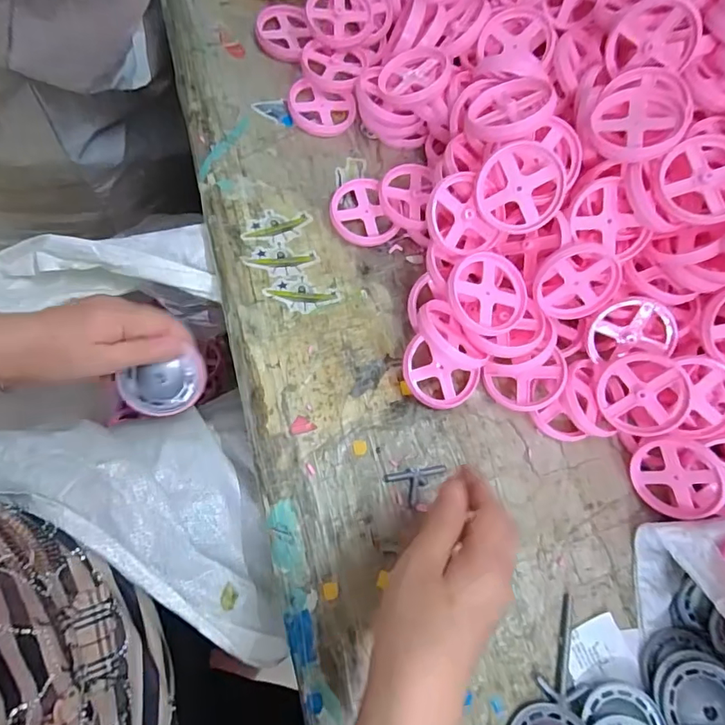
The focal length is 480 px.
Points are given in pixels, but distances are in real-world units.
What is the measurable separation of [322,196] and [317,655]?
36.6 centimetres

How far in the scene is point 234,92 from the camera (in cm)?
46.2

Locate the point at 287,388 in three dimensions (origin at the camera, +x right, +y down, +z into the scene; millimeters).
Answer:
(-58, 20, 374)

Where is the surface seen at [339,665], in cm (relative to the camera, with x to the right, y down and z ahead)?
(-1.6, 20.1, 31.8)

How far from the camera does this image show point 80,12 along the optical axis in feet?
1.238

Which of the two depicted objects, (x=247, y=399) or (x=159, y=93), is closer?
(x=247, y=399)

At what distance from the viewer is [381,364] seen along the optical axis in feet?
1.297

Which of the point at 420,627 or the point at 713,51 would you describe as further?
the point at 713,51

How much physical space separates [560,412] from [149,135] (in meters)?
0.632

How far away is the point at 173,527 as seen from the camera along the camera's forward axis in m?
0.345

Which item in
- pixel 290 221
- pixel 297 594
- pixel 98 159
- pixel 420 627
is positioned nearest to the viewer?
pixel 420 627

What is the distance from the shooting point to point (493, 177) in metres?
0.372

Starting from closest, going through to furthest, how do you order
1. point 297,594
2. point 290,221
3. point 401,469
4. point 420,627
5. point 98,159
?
point 420,627 → point 297,594 → point 401,469 → point 290,221 → point 98,159

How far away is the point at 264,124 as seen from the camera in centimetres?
45.6

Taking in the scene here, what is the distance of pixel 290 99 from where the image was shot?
467 mm

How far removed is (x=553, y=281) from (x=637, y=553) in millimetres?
225

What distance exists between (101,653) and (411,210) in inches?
15.29

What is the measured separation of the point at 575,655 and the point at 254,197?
443 mm

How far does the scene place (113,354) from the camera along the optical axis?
0.347 metres

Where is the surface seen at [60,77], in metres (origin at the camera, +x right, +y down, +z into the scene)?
(-0.266, -0.252, 0.424)

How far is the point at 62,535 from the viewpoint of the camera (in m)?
0.289

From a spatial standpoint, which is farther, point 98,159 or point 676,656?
point 98,159

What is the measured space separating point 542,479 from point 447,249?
0.655 ft
